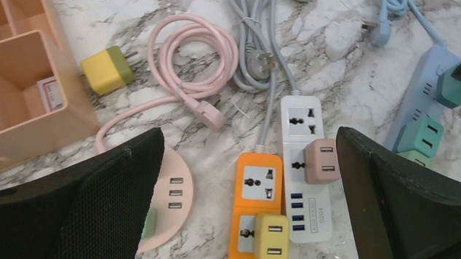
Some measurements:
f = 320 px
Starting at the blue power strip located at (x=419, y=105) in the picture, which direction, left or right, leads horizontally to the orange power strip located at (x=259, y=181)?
Left
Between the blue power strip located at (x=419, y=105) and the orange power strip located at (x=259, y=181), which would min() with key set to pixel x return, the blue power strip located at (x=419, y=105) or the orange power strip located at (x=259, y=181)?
The orange power strip
